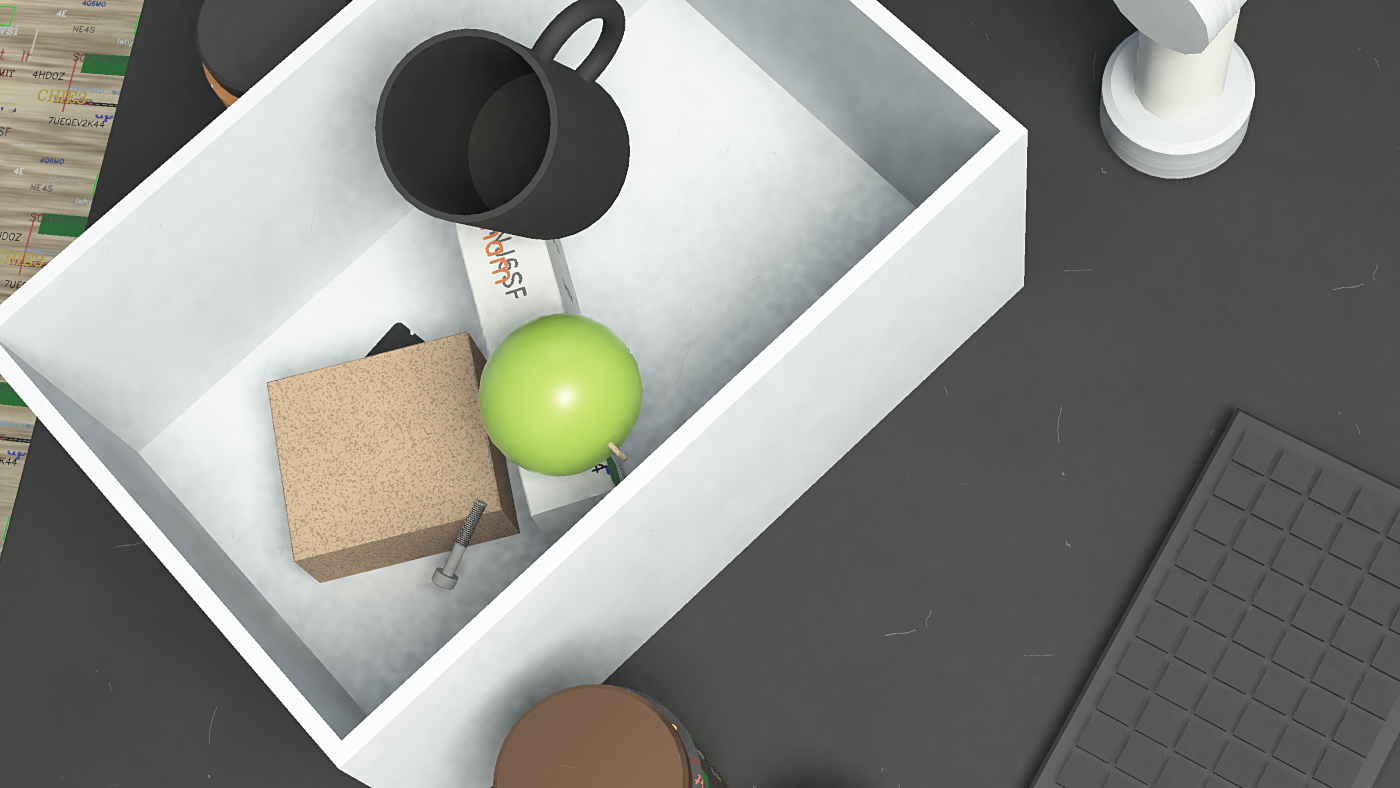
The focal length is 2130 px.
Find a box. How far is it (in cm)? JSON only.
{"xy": [388, 458], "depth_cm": 100.4}
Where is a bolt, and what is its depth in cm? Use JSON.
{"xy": [458, 549], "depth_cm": 98.6}
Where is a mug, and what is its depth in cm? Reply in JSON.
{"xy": [497, 126], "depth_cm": 98.0}
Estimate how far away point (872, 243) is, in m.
1.055
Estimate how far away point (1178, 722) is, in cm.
94.4
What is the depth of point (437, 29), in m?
0.996
